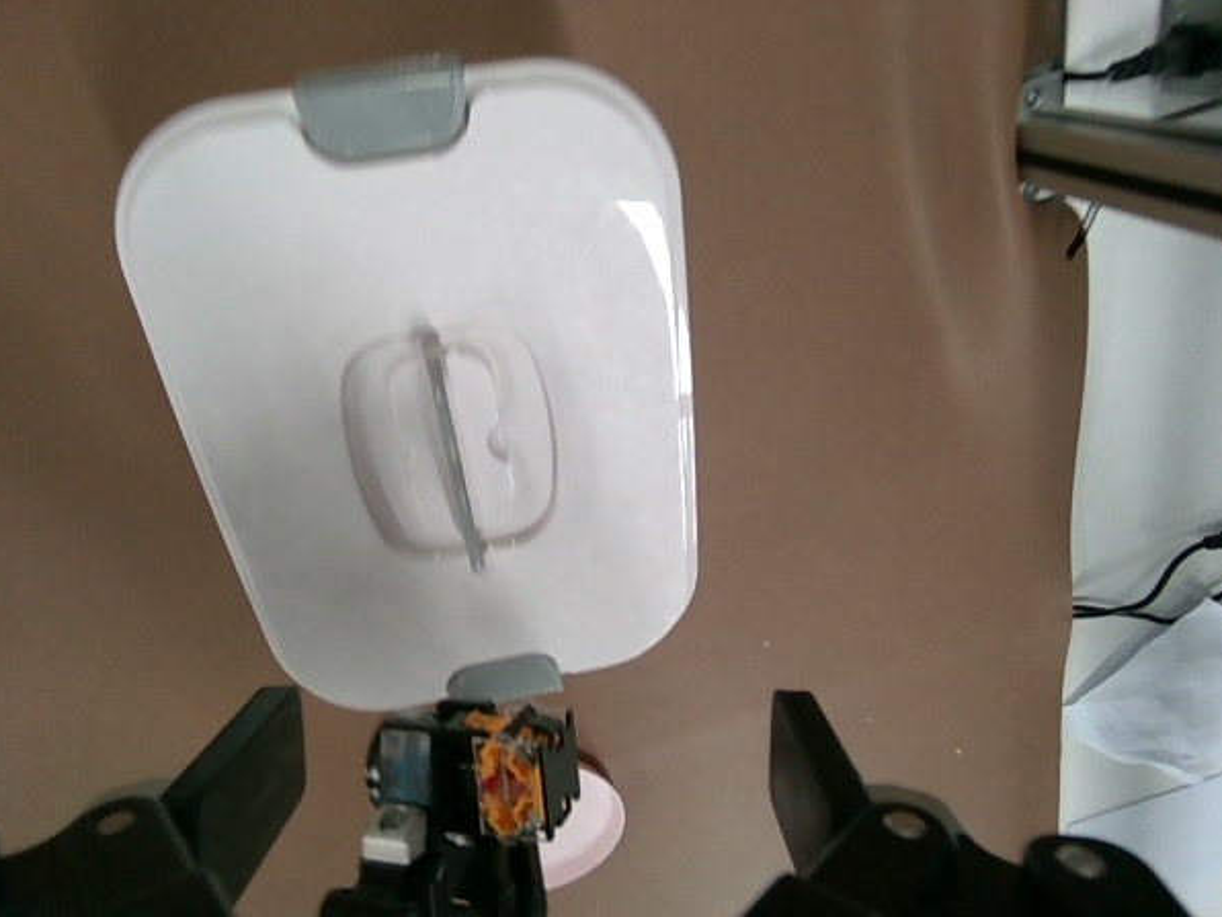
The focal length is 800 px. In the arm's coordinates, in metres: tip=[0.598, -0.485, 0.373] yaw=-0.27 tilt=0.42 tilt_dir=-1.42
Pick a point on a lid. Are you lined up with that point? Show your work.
Lid: pixel (419, 331)
Spot straight below the gripper: (472, 348)
Error right in the picture ≈ -0.023 m
Error up in the picture ≈ 0.010 m
Picture right, in the arm's axes = (cos(yaw), sin(yaw)) = (cos(-0.27), sin(-0.27)) = (0.964, -0.267)
Picture up, in the arm's axes = (-sin(yaw), cos(yaw)) = (0.267, 0.964)
Move = error right × picture right + error up × picture up = -0.023 × (0.964, -0.267) + 0.010 × (0.267, 0.964) = (-0.020, 0.016) m
New position = tip + move = (0.598, -0.485) + (-0.020, 0.016) = (0.578, -0.469) m
Length of the move = √((-0.020)² + 0.016²) = 0.026 m
Lined up (within 0.02 m)? 0.026 ≥ 0.02, so no
